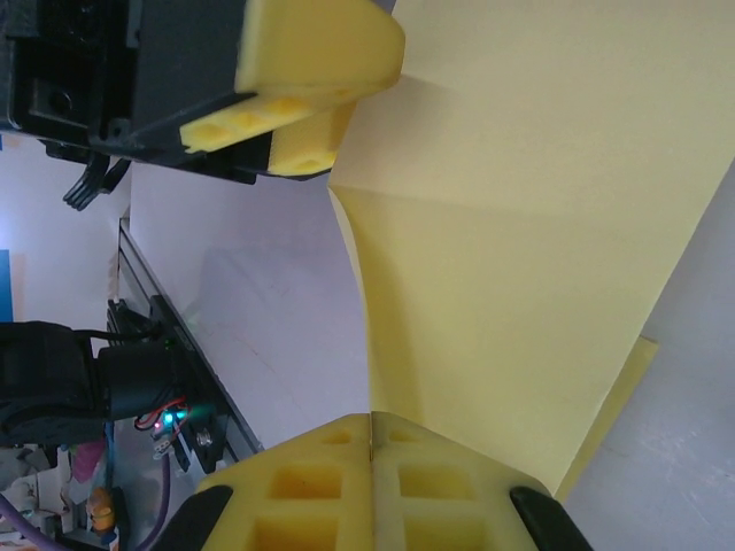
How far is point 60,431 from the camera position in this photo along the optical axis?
0.320 meters

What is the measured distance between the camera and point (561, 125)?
0.112 m

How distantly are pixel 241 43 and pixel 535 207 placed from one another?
0.080 m

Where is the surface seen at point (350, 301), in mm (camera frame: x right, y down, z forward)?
(-7, 12, 206)

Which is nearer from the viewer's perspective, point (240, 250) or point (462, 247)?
point (462, 247)

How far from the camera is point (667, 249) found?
0.101 metres

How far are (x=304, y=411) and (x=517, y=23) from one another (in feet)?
0.665

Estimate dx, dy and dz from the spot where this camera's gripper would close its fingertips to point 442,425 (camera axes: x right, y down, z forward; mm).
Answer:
(22, 12, 42)

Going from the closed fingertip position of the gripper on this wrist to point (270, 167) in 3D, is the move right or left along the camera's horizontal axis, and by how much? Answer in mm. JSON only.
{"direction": "left", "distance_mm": 35}

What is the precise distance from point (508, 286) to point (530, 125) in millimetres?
42

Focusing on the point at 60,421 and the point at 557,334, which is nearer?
the point at 557,334

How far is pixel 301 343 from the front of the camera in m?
0.244

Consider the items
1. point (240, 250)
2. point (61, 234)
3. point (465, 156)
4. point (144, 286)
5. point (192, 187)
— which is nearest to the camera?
point (465, 156)

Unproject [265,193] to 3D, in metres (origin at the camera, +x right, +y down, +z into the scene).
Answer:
(-0.059, -0.049, 0.270)

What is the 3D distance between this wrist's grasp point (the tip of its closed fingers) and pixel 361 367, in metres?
0.109

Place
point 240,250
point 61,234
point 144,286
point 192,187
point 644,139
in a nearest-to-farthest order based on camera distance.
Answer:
point 644,139 < point 240,250 < point 192,187 < point 144,286 < point 61,234

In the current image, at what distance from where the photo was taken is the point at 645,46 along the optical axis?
0.337ft

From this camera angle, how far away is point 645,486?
11.1cm

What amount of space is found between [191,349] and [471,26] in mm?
352

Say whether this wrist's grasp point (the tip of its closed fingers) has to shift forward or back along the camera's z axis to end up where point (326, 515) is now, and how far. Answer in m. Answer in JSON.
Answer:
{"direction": "back", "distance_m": 0.035}

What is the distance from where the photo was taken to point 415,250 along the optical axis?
0.136m

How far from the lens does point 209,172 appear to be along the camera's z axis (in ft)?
0.533

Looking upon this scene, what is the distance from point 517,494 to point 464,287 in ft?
0.238

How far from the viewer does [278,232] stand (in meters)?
0.259

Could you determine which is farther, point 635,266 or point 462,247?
point 462,247

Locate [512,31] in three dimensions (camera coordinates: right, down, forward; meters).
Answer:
(0.039, -0.065, 0.118)

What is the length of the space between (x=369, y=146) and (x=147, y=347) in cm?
32.2
